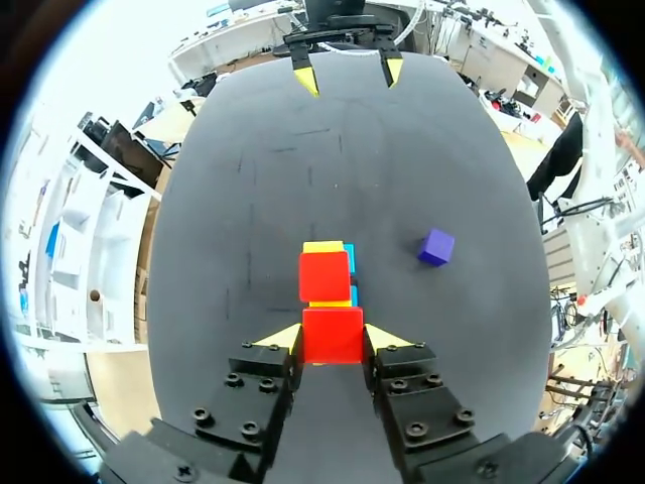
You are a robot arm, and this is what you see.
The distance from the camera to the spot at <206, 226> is 0.279 metres.
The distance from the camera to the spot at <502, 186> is 0.259 metres.
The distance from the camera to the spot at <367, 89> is 0.336 metres.
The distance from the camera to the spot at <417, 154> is 0.283 metres.
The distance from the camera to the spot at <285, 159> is 0.297 metres.
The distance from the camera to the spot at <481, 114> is 0.305 metres.
